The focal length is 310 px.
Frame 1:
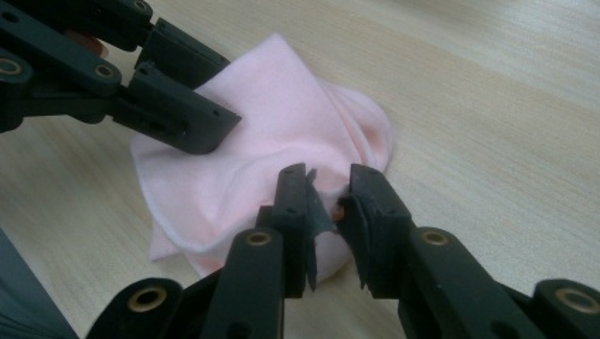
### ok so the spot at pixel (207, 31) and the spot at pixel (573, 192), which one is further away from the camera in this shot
In this photo, of the spot at pixel (207, 31) and the spot at pixel (573, 192), the more distant one is the spot at pixel (207, 31).

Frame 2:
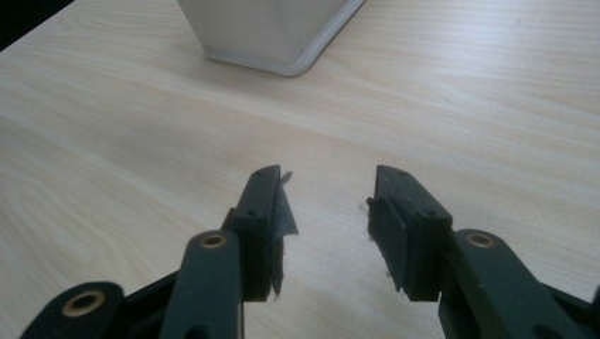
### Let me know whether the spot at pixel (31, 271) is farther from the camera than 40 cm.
No

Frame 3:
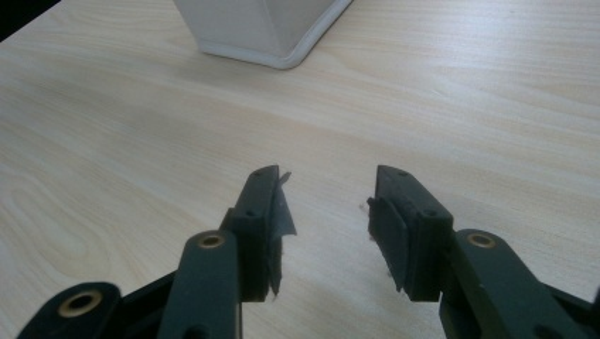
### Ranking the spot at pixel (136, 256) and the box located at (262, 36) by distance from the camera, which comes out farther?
Of the spot at pixel (136, 256) and the box located at (262, 36), the one with the larger depth is the box located at (262, 36).

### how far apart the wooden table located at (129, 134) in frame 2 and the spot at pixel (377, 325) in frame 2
A string stretched from the wooden table located at (129, 134) in frame 2 to the spot at pixel (377, 325) in frame 2 would measure 21.6 cm.

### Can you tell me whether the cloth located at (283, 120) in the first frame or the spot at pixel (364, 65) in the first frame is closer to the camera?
Between the spot at pixel (364, 65) in the first frame and the cloth located at (283, 120) in the first frame, the nearer to the camera turns out to be the cloth located at (283, 120) in the first frame.

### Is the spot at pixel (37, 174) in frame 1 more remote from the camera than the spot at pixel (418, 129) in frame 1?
Yes

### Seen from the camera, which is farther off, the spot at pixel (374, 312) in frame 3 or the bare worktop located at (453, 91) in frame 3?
Given the spot at pixel (374, 312) in frame 3 and the bare worktop located at (453, 91) in frame 3, the farther one from the lens is the bare worktop located at (453, 91) in frame 3.

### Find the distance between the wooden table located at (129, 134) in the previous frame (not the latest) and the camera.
The range from the camera to the wooden table located at (129, 134) in the previous frame (not the latest) is 23.5 cm.

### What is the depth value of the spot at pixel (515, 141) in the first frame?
The spot at pixel (515, 141) in the first frame appears at a camera distance of 11.8 cm.

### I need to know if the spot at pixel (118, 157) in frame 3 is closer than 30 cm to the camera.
Yes

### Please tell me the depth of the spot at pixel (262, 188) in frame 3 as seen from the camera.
The depth at the spot at pixel (262, 188) in frame 3 is 8.8 cm.

